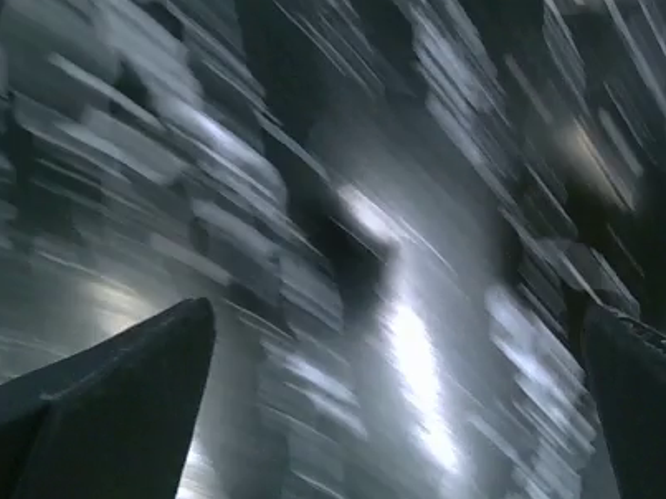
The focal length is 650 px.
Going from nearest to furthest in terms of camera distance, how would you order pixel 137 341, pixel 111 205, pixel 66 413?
1. pixel 66 413
2. pixel 137 341
3. pixel 111 205

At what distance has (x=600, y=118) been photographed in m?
0.260

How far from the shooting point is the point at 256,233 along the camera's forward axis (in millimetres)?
249

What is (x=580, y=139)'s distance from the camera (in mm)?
260

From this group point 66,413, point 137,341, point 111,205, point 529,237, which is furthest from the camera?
point 529,237

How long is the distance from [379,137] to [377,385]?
0.326 ft

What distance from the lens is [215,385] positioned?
0.254 meters

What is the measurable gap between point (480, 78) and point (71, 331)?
7.15 inches

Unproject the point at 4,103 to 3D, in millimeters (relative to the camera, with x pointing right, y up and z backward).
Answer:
(-112, 50, -233)

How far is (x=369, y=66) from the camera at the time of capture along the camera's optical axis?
0.247 meters

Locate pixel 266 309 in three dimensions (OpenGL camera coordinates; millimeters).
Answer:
(-25, -23, -253)

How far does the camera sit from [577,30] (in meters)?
0.255

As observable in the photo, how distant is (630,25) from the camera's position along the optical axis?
257 mm

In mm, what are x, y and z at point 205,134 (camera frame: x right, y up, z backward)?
(-46, 42, -242)

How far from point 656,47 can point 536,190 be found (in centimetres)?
8.2

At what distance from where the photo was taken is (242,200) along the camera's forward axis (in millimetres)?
247

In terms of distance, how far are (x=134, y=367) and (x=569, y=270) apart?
0.204 m

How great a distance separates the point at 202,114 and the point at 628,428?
182 millimetres

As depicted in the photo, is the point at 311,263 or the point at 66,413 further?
the point at 311,263

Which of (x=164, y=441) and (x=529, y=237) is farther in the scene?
(x=529, y=237)

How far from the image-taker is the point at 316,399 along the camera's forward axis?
25.9 cm

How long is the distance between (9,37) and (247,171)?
0.091 meters

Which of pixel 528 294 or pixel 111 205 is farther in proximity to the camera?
pixel 528 294
